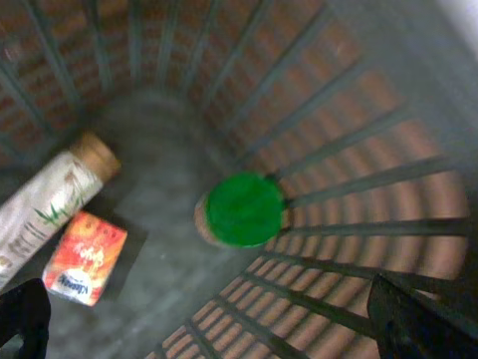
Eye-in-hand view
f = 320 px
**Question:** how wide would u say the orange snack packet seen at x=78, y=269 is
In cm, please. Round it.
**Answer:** 5 centimetres, roughly.

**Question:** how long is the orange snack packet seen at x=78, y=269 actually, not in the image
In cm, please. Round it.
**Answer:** 8 centimetres.

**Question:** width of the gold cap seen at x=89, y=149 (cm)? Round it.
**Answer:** My estimate is 3 centimetres.

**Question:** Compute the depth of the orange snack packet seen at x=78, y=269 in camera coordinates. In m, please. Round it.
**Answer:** Approximately 0.30 metres.

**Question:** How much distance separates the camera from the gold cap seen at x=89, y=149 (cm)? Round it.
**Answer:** I'd say 31 centimetres.

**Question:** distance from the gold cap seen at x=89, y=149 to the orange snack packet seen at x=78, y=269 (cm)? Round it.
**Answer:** 11 centimetres

